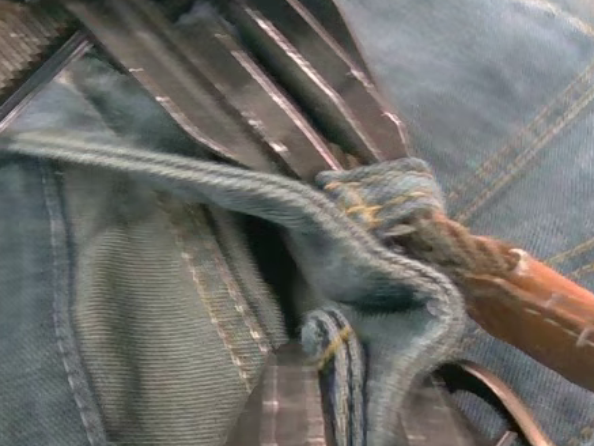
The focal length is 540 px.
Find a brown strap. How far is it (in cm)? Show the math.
Position in the image: (593, 341)
Opposite edges: (543, 363), (585, 290)
Span in the image = √((585 - 543)² + (363 - 290)²) = 84 px
Real span ≈ 1.3 cm
Distance = focal length · real span / span in the image = 540 · 1.3 / 84 = 8.4 cm
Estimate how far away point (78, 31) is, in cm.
10.5
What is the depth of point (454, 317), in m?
0.077
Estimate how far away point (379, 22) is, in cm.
20.7
